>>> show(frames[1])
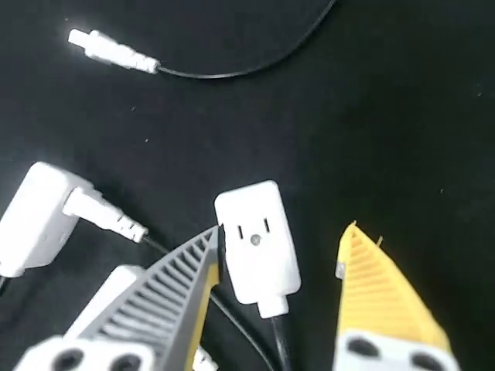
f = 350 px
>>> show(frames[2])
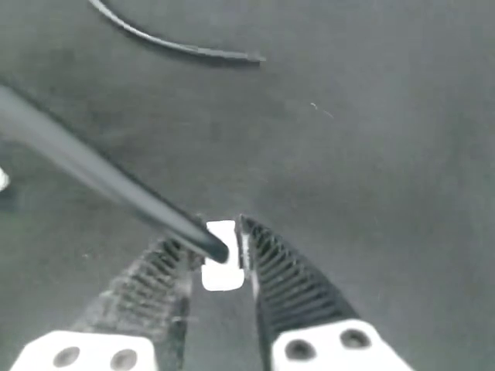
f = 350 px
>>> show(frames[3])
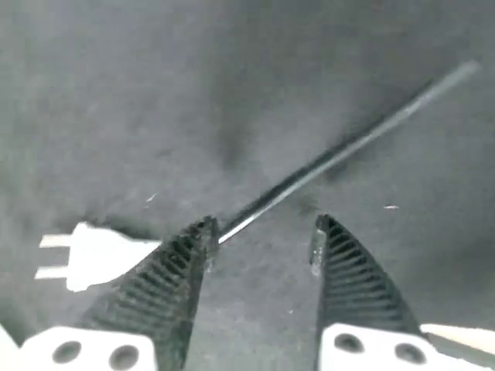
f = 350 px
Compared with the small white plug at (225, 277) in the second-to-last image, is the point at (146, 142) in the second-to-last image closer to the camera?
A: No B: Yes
A
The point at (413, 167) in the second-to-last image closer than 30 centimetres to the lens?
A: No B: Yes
B
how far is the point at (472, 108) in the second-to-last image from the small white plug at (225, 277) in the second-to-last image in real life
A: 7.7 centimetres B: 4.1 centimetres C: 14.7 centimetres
C
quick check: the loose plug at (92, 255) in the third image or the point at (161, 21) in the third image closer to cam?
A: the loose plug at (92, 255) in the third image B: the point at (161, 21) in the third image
B
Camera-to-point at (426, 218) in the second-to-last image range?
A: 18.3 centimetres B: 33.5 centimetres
A
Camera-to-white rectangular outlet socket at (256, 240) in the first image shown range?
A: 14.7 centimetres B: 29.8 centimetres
A
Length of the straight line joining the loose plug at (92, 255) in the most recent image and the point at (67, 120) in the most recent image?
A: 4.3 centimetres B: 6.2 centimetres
B
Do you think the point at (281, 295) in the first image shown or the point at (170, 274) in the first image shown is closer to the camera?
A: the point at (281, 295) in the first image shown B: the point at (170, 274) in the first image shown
B
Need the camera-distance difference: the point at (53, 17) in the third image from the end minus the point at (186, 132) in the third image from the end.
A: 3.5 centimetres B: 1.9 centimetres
A
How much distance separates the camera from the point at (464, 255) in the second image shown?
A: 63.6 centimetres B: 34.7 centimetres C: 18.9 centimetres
C
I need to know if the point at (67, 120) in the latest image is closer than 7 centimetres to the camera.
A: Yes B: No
B
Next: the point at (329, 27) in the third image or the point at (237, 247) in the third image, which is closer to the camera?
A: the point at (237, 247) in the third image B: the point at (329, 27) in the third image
B
